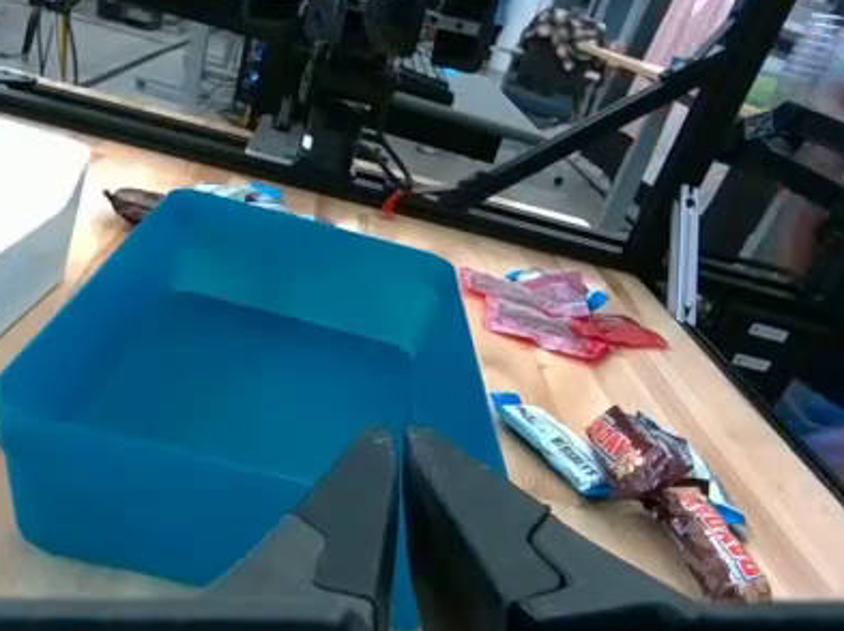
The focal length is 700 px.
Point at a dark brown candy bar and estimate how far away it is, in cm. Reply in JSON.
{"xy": [720, 561], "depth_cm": 32.3}
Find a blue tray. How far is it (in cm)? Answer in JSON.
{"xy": [260, 333], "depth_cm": 43.6}
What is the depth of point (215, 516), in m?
0.237
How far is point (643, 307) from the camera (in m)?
0.676
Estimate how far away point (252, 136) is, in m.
0.753
